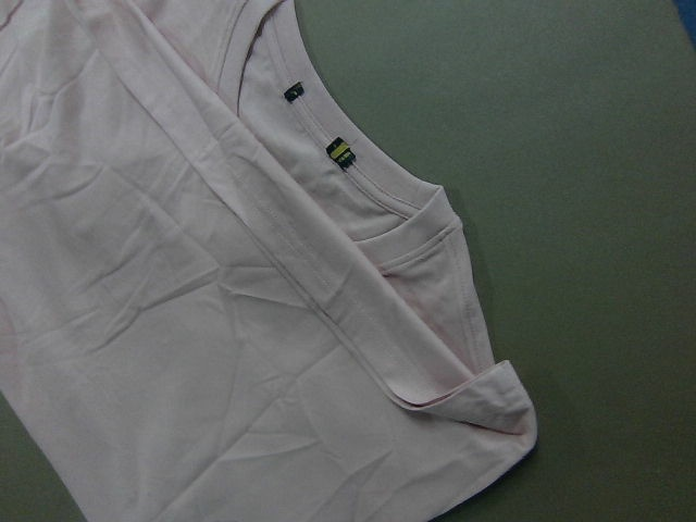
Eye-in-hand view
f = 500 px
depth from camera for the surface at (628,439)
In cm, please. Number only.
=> 25
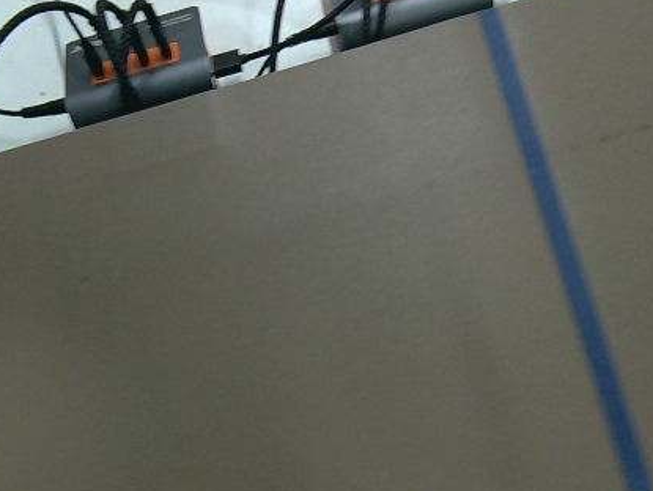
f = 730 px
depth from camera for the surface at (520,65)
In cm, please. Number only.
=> 37
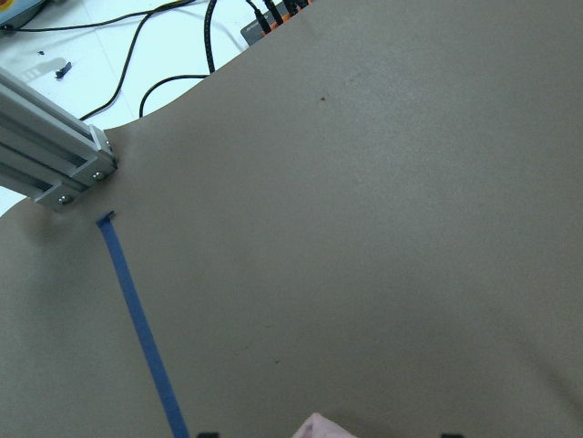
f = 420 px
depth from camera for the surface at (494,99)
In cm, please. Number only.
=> 26
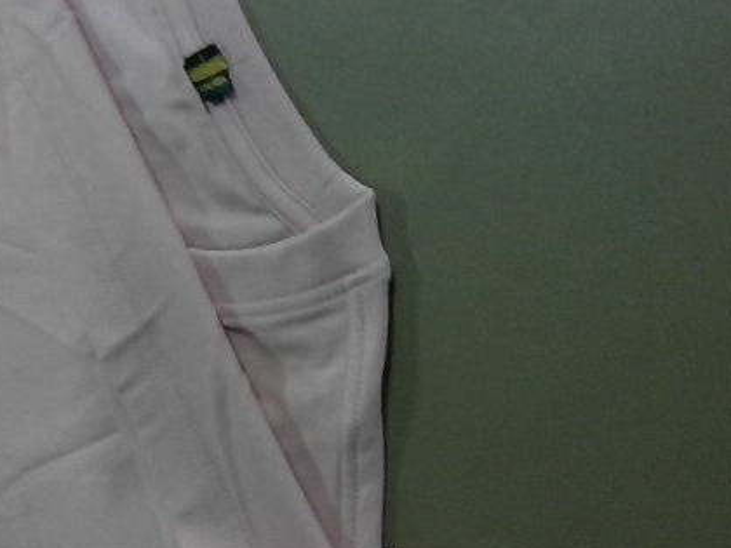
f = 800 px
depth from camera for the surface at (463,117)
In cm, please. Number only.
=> 22
